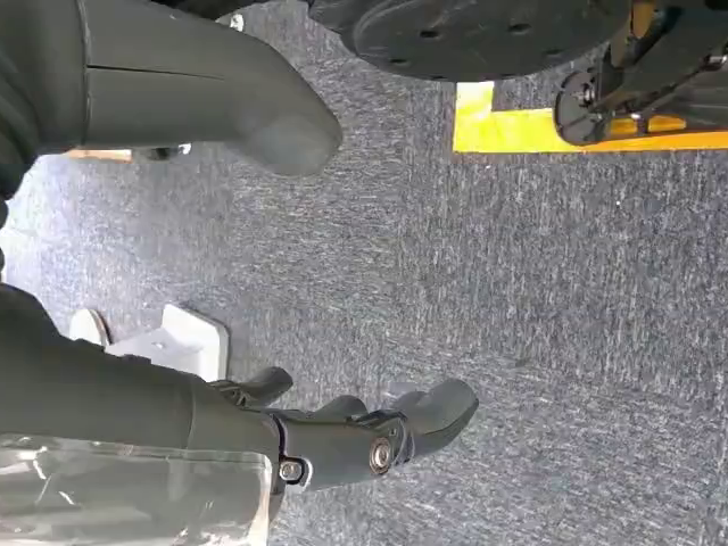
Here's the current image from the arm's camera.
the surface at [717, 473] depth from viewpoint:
0.683 metres
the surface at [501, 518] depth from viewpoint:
0.902 metres
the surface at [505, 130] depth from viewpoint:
0.837 metres
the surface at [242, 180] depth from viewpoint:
1.335 metres
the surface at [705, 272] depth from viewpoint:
0.670 metres
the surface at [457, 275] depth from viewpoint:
0.917 metres
